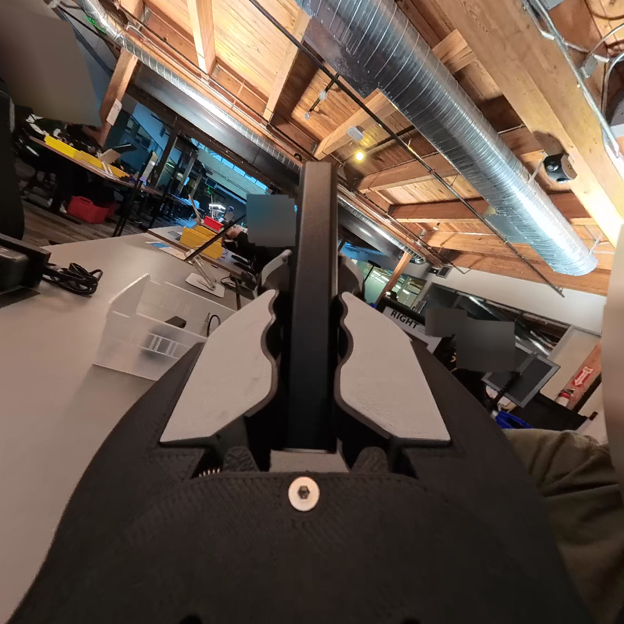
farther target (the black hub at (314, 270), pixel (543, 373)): Pixel (543, 373).
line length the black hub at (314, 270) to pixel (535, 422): 2.190 m.
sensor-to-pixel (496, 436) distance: 0.064 m.
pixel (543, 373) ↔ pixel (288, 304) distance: 1.897 m.
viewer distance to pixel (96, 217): 3.712 m.
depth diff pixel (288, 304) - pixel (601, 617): -0.121 m.
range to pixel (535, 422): 1.647 m.
